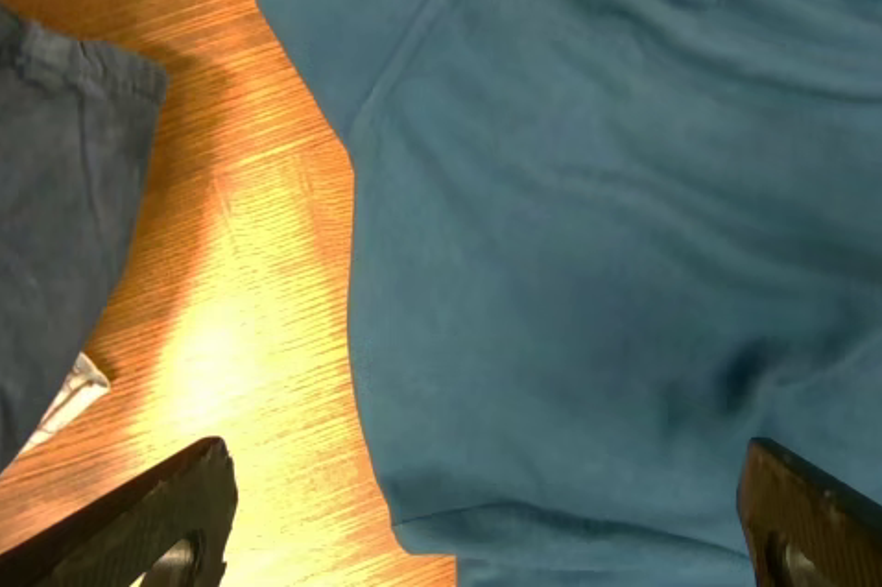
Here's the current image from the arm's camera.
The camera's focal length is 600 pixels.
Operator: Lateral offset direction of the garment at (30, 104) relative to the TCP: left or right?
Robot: left
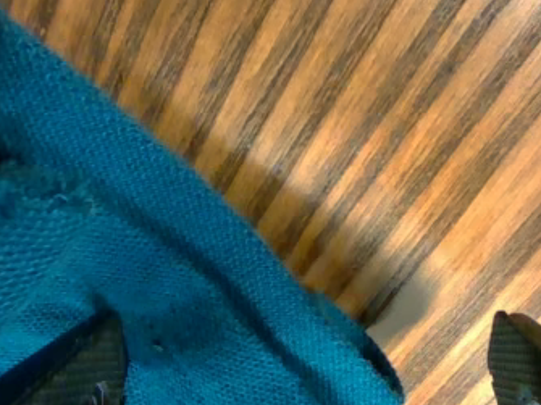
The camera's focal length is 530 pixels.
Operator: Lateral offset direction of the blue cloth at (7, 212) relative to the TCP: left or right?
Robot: left
